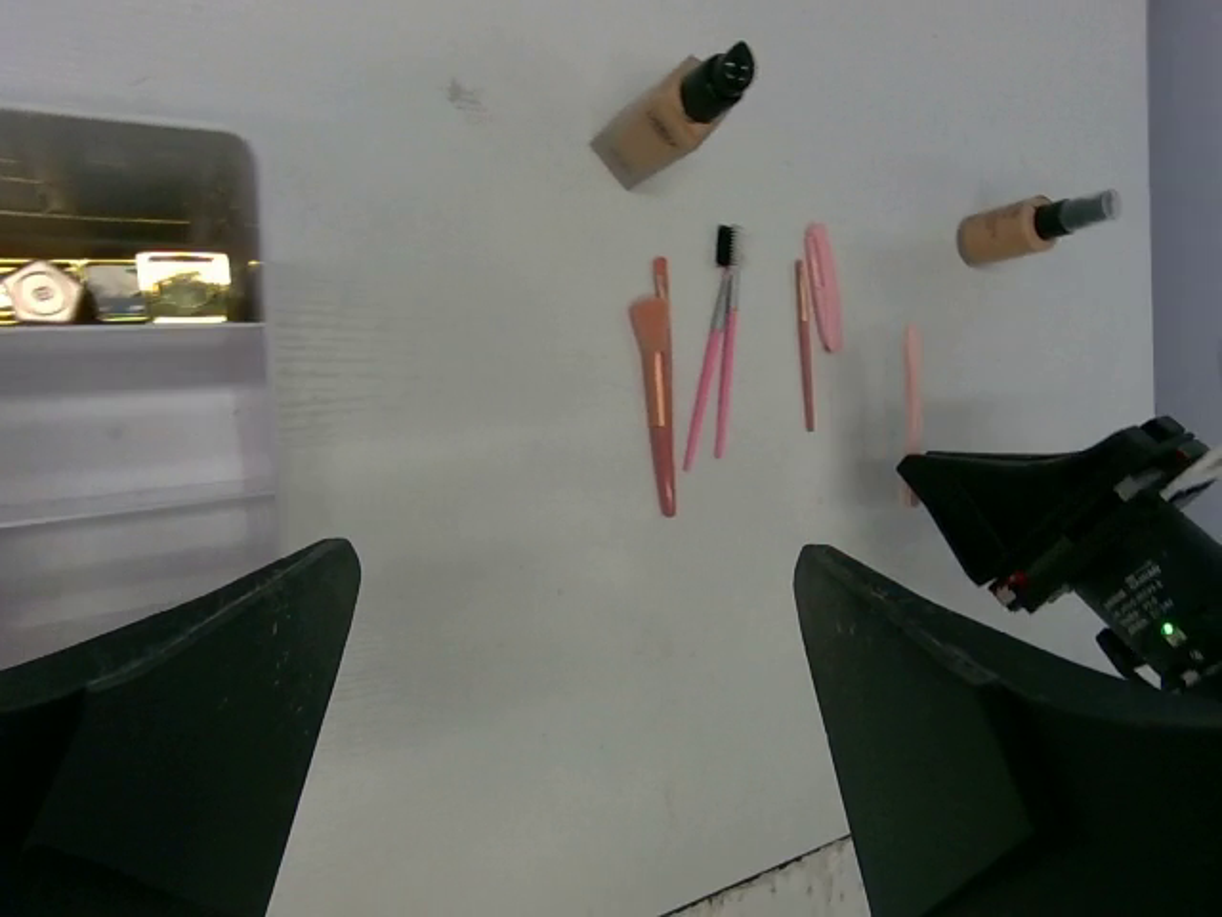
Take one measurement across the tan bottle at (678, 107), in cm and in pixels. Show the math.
Actual size ≈ 3.0 cm
Opposite edges: (660, 85), (703, 138)
Size in the image = √((703 − 660)² + (138 − 85)²) = 68 px
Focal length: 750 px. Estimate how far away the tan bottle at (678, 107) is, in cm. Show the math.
Depth = focal length × actual size / size in the image = 750 × 3.0 / 68 = 33.1 cm
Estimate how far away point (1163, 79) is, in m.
0.67
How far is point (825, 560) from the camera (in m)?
0.13
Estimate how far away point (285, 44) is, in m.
0.31
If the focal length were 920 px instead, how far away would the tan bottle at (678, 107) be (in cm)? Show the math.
Depth = focal length × actual size / size in the image = 920 × 3.0 / 68 = 40.6 cm
